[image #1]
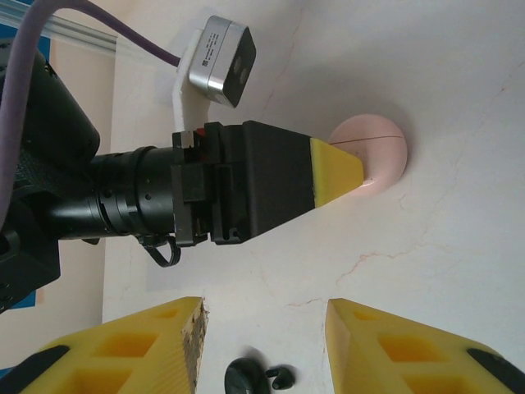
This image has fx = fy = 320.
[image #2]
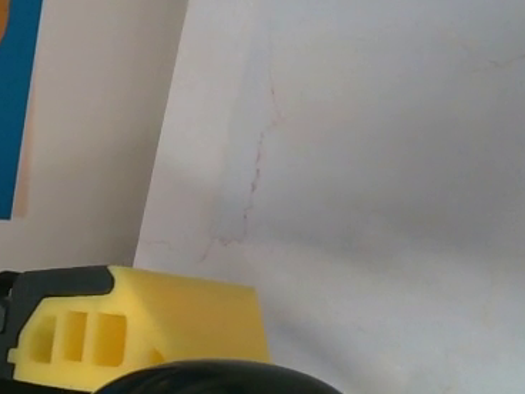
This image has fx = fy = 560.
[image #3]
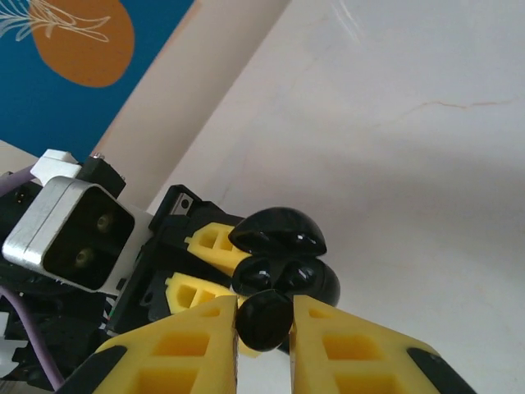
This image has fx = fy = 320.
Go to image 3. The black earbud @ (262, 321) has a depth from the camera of 8.3 centimeters.
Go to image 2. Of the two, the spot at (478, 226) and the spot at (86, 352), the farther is the spot at (478, 226).
